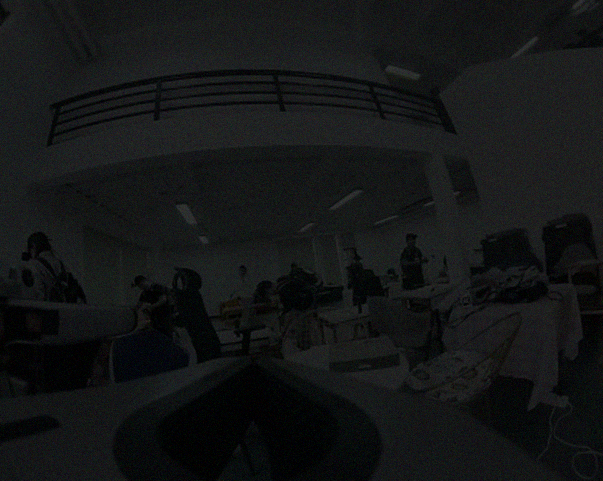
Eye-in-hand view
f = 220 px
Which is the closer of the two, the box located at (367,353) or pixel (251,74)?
box located at (367,353)
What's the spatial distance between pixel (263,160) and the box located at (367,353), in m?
2.80
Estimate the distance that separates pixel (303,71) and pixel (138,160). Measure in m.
2.52
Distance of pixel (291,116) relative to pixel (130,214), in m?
3.73
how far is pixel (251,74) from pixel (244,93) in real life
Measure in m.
0.35
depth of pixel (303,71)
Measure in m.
2.75
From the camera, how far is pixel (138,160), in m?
1.79
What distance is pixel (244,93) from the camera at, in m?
2.42
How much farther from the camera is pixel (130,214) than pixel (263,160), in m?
0.70
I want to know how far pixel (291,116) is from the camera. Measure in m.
2.34
